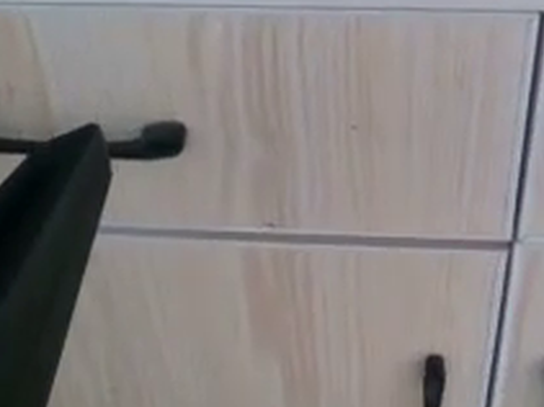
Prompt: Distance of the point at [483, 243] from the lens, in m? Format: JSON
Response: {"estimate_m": 0.427}

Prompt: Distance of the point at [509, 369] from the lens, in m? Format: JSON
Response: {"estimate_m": 0.488}

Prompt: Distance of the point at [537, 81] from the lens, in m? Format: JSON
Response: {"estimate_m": 0.356}

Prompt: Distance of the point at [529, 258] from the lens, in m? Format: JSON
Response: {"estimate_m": 0.429}

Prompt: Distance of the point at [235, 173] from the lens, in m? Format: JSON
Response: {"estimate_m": 0.413}

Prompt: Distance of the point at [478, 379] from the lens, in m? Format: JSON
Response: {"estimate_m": 0.497}

